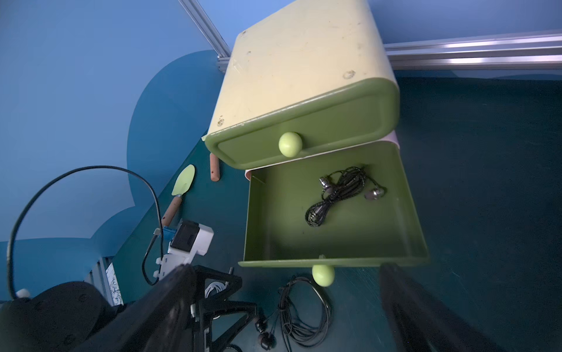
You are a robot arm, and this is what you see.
the spot at pixel column 330, row 271/the spot at pixel column 85, row 162 closer to camera = the spot at pixel column 330, row 271
far object the spot at pixel column 75, row 336 vs the spot at pixel column 76, row 58 = the spot at pixel column 76, row 58
distance the spot at pixel column 330, row 271 to the spot at pixel column 76, row 58 = 66.3 centimeters
range to the spot at pixel column 332, row 48 = 19.2 centimeters
3D dist the spot at pixel column 332, row 48 to the spot at pixel column 129, row 169 = 64.3 centimeters
